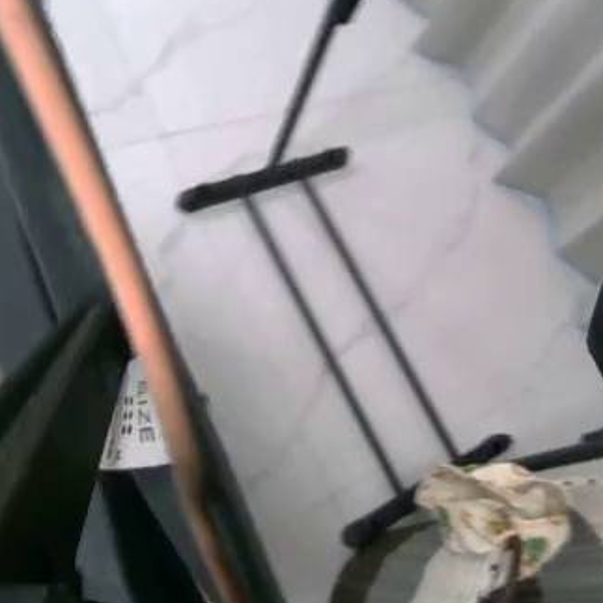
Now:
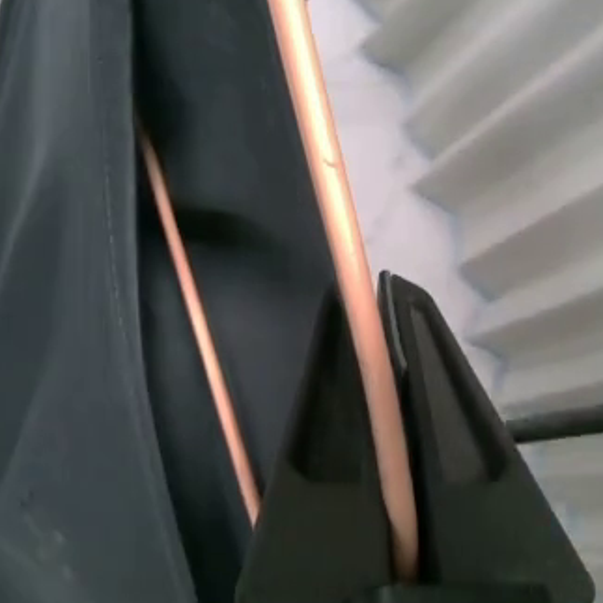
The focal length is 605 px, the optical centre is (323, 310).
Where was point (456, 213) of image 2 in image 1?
[547, 197]
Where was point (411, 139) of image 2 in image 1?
[484, 128]
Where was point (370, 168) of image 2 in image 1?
[446, 168]
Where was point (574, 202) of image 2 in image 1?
out of view
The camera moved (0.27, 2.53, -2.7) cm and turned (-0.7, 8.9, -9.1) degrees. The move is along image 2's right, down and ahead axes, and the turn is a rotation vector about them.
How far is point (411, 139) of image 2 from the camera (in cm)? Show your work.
Same point in image 1: (484, 128)
Lens distortion: small
With the camera's turn undone = (484, 128) rotated by (0.7, -8.9, 9.1) degrees = (414, 146)
Shift in y = 146 - 139 = 7 px, too small to triangulate
Estimated depth ≈ 162.2 cm
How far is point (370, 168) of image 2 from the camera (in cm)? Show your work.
Same point in image 1: (446, 168)
Lens distortion: small
With the camera's turn undone = (446, 168) rotated by (0.7, -8.9, 9.1) degrees = (372, 177)
Shift in y = 177 - 168 = 9 px, too small to triangulate
Estimated depth ≈ 153.4 cm
